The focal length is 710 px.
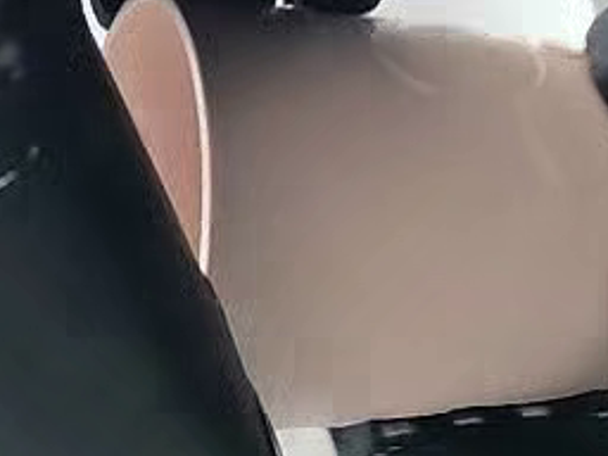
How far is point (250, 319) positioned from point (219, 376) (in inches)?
1.30

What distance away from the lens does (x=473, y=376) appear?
141 millimetres

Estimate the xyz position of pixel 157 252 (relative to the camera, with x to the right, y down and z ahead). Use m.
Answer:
(-0.014, 0.002, 0.067)

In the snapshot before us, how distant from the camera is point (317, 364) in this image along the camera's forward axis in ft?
0.401

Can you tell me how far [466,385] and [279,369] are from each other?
43 millimetres

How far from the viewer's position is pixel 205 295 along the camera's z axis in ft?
0.242

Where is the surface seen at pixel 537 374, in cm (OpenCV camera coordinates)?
(4.2, 2.7, 14.8)

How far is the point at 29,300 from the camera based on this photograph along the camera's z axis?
0.201 ft

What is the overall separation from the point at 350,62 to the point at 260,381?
5.3cm

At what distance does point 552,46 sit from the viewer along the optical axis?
5.71 inches

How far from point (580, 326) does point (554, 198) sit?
0.083ft

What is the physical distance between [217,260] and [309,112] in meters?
0.028

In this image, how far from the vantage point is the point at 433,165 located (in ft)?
0.414

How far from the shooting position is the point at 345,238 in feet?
0.387

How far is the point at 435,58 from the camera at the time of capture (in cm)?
12.9

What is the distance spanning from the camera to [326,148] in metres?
0.114

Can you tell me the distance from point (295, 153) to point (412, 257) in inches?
1.19

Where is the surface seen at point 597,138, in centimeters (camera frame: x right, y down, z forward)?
(5.0, -1.6, 14.0)
